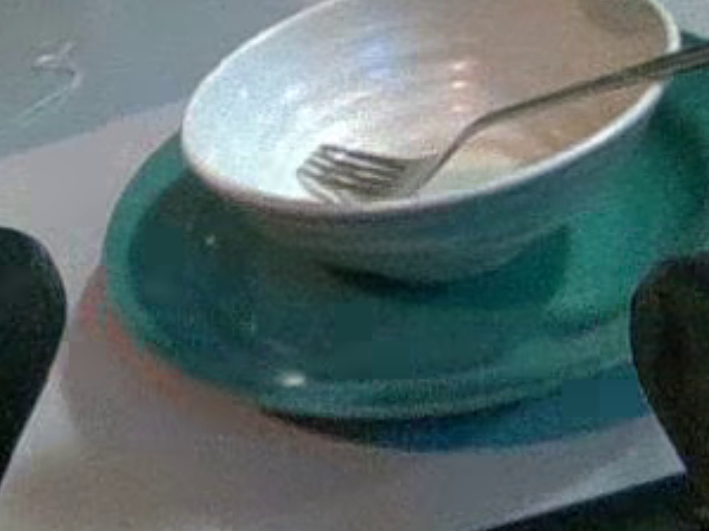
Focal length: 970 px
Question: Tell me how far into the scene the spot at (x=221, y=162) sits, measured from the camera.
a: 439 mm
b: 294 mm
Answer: b

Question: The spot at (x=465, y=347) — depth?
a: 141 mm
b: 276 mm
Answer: b

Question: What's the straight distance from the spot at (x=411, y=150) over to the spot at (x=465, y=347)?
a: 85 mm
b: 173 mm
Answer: a

